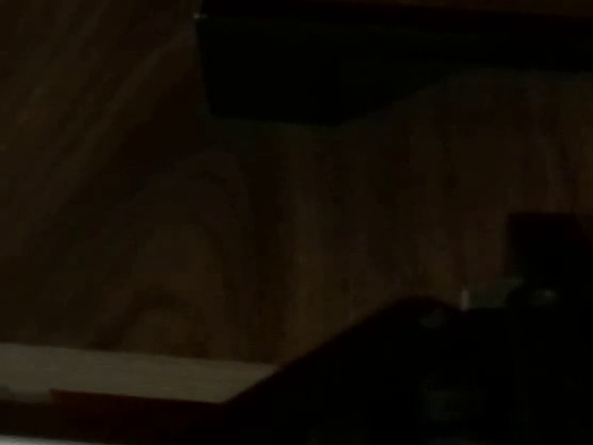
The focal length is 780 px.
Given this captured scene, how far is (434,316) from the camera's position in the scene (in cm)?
11.8

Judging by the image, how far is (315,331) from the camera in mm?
181

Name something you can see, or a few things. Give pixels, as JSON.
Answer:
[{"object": "wide dark-brown wooden drawer", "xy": [371, 189]}]

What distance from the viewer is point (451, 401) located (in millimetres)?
121

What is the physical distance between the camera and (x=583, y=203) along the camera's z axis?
0.194 meters
